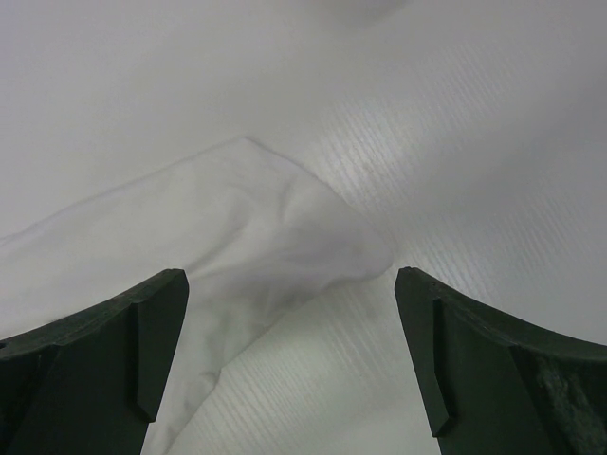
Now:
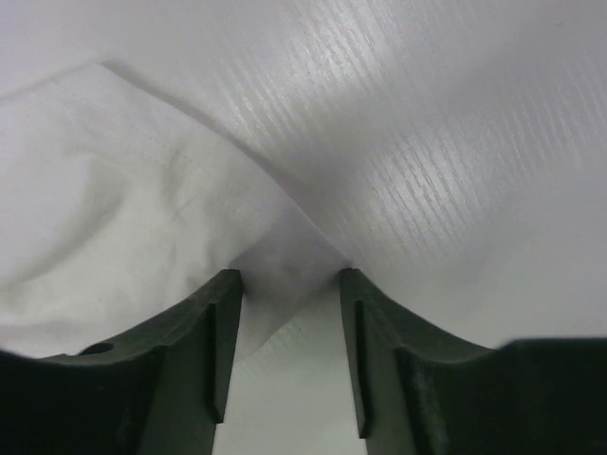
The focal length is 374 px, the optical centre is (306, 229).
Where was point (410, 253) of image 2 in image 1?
hidden
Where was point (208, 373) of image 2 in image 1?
on the gripper
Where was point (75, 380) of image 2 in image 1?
on the gripper
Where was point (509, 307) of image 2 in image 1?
hidden
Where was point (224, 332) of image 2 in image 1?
on the gripper
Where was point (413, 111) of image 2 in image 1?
[439, 229]
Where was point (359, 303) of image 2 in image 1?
on the gripper
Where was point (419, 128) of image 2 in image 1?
[443, 239]
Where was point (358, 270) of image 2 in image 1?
on the gripper
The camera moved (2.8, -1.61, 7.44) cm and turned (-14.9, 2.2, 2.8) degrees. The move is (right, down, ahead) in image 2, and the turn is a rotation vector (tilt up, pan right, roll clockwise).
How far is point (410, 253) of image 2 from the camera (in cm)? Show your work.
Match in image 1: hidden, so can't triangulate
Estimated depth ≈ 14.7 cm
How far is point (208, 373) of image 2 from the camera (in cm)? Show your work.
Match in image 1: it moves with the camera, so can't triangulate
Estimated depth ≈ 9.8 cm
